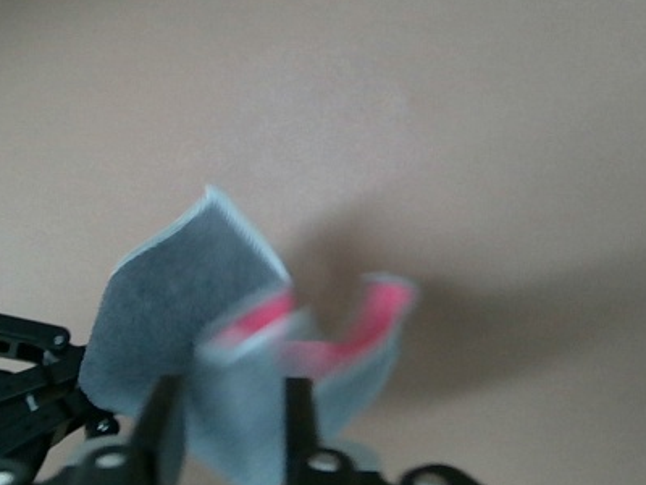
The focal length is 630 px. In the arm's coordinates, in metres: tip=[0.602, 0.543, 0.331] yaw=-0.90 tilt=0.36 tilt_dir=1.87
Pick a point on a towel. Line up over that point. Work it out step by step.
Towel: at (186, 316)
Where the gripper would land: (404, 268)
Error right in the image ≈ -0.039 m
Error up in the image ≈ 0.015 m, ignoring height (the point only appears below the landing spot because of the viewpoint)
Image right, in the arm's axes = (cos(yaw), sin(yaw)) = (cos(-0.90), sin(-0.90)) = (0.622, -0.783)
Image up, in the arm's axes = (-sin(yaw), cos(yaw)) = (0.783, 0.622)
Move = error right * image right + error up * image up = -0.039 * (0.622, -0.783) + 0.015 * (0.783, 0.622) = (-0.013, 0.040) m
Target = tip + move = (0.602, 0.543) + (-0.013, 0.040) = (0.589, 0.583) m
Distance to move = sqrt((-0.013)^2 + 0.040^2) = 0.042 m
Lined up to begin with (within 0.02 m)? 0.042 >= 0.02, so no
